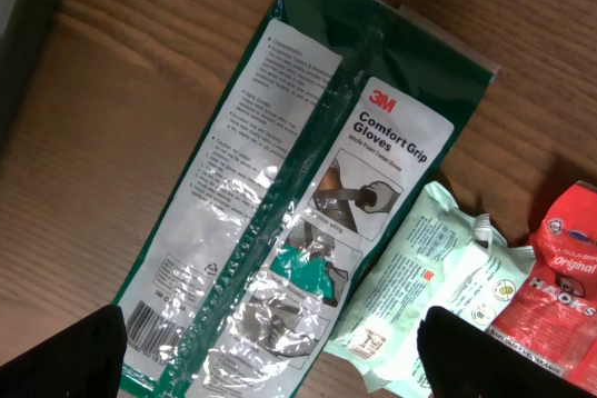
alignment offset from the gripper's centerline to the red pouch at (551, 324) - 0.164 meters right, 0.084 meters down
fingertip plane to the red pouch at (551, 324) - 0.084 meters
